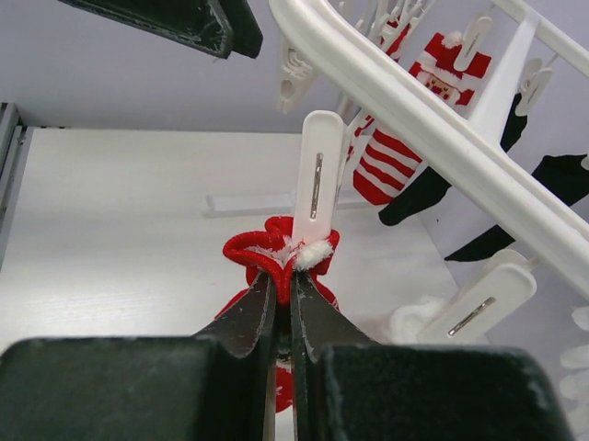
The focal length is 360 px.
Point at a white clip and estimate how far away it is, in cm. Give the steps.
Pixel: (324, 128)
Edges: (312, 242), (325, 111)
Size in the image = sqrt((325 - 312)^2 + (242 - 111)^2) = 132 px
Real size: about 4.7 cm
Distance = focal length * real size / size in the image = 360 * 4.7 / 132 = 12.8 cm
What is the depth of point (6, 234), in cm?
51.0
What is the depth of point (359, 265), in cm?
62.5
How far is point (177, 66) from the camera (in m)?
0.69
